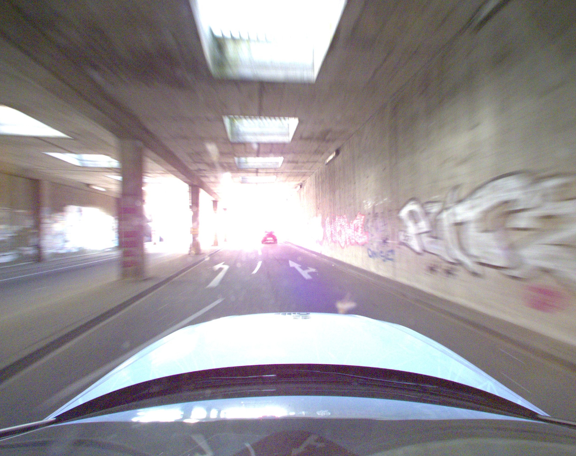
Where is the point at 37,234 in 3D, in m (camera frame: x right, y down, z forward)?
(-13.67, 0.36, 12.30)

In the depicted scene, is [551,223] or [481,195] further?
[481,195]

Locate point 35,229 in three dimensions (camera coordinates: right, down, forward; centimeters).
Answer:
(-1364, 7, 1214)

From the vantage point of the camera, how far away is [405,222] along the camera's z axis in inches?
223

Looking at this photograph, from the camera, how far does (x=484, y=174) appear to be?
12.1 feet

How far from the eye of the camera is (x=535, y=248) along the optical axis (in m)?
3.04

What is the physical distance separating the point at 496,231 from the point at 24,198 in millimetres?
18868

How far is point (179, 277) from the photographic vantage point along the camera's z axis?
25.5 feet

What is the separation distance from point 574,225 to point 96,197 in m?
23.0

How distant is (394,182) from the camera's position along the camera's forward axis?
239 inches

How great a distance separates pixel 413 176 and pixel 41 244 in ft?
59.4

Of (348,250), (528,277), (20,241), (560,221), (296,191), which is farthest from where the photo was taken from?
(296,191)

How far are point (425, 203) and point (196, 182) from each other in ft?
39.5

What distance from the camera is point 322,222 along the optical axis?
12555 mm

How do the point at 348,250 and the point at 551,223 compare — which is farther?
the point at 348,250

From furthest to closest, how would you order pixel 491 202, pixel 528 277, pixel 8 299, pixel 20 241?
pixel 20 241 → pixel 8 299 → pixel 491 202 → pixel 528 277

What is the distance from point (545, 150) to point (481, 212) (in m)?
1.13

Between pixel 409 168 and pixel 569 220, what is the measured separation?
10.2 ft

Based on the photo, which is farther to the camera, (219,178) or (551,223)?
(219,178)

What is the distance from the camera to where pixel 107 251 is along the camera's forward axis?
1805cm

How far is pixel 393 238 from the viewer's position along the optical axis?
6174mm

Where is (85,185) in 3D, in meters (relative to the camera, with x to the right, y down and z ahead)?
(-14.00, -2.91, 15.54)

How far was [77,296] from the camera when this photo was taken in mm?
5266
